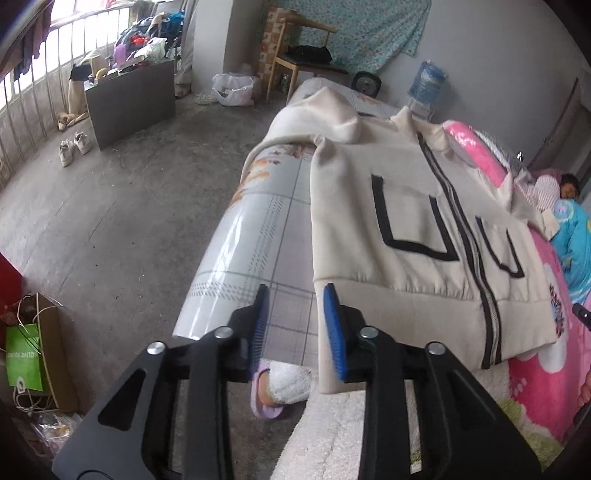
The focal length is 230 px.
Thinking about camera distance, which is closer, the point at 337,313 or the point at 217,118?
the point at 337,313

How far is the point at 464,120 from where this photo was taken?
1.627 meters

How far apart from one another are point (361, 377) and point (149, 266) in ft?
2.507

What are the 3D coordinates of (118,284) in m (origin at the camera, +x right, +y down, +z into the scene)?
(-0.588, 0.160, 0.564)

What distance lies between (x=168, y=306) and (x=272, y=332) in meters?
0.564

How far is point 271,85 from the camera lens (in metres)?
1.454

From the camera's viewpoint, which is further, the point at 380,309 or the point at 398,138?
the point at 398,138

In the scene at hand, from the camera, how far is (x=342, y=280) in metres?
0.180

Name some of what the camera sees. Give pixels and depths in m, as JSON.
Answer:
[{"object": "bed", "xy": [258, 229], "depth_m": 0.225}]

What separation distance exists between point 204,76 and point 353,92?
131.1 centimetres

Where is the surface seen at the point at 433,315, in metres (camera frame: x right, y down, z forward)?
(0.127, 0.075, 0.174)

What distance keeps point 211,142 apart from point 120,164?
1.652 ft

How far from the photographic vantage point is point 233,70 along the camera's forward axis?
136.3cm

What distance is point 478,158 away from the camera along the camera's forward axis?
0.584 meters

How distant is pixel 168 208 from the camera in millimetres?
775

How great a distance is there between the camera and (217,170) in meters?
0.946

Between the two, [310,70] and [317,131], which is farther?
[310,70]

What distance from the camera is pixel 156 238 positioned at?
0.694 meters
